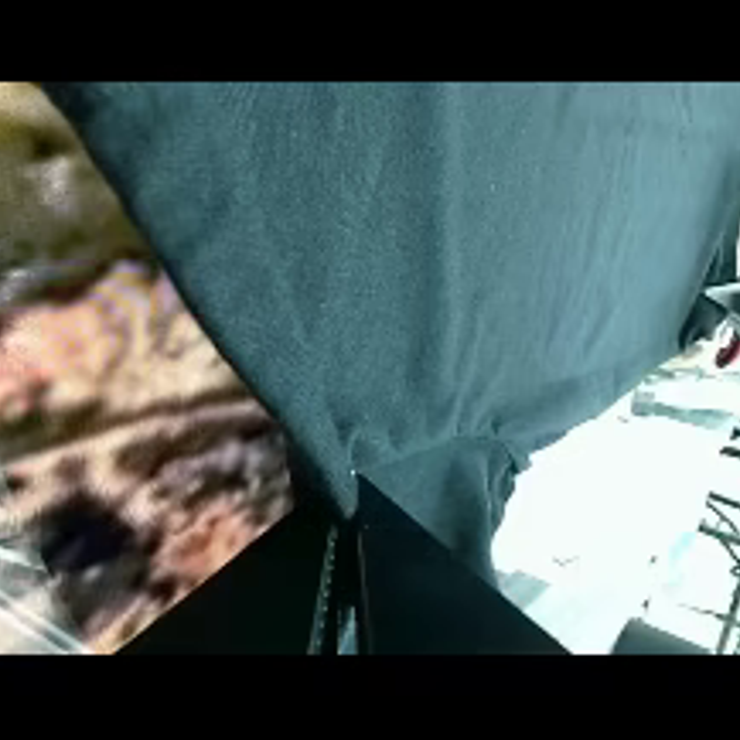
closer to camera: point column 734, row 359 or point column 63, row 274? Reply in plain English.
Closer: point column 63, row 274
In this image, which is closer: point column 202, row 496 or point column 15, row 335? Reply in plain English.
Point column 15, row 335 is closer to the camera.
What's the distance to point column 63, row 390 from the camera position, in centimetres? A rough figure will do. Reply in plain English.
I'd say 16 centimeters.
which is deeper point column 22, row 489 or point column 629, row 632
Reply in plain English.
I think point column 629, row 632.
